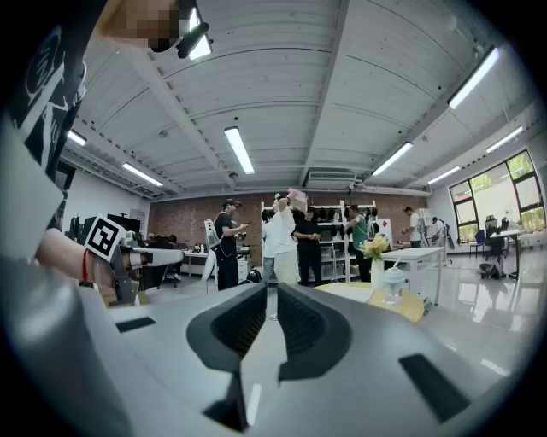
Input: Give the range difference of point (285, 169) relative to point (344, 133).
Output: 1.32 m
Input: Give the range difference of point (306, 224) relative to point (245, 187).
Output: -1.34 m
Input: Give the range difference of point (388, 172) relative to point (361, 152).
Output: 0.64 m
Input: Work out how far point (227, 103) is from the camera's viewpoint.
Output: 1.42 m
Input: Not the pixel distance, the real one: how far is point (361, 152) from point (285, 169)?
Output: 1.94 m
